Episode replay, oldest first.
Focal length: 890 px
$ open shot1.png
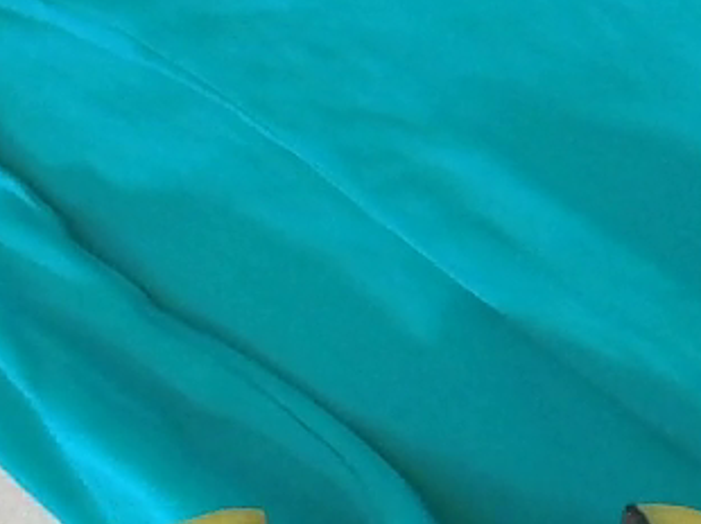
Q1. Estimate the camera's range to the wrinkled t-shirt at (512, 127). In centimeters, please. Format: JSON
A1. {"value_cm": 19.5}

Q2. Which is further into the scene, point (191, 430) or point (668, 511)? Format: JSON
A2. {"value": "point (191, 430)"}

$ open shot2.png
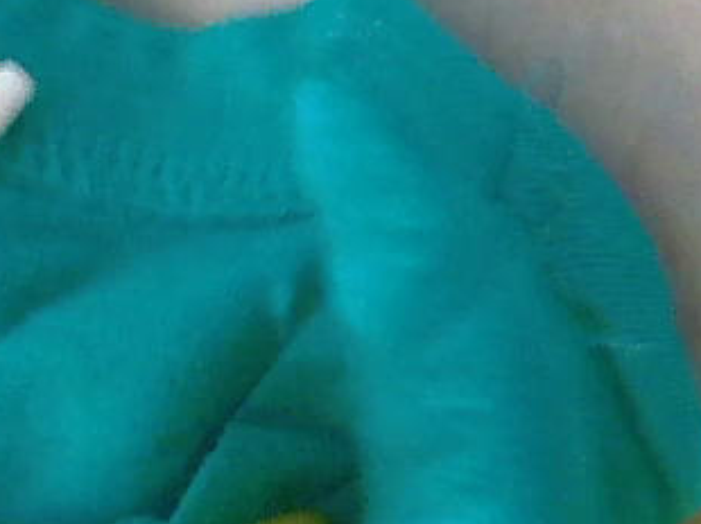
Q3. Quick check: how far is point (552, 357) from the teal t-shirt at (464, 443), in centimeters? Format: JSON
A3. {"value_cm": 1.0}

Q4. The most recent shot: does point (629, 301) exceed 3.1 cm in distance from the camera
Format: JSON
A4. {"value": true}

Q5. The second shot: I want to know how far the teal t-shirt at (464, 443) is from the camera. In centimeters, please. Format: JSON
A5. {"value_cm": 6.9}

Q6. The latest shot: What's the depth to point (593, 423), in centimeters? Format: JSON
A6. {"value_cm": 7.4}

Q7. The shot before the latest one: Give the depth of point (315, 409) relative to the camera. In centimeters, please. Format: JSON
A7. {"value_cm": 21.5}

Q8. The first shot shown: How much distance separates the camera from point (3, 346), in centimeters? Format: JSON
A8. {"value_cm": 25.7}

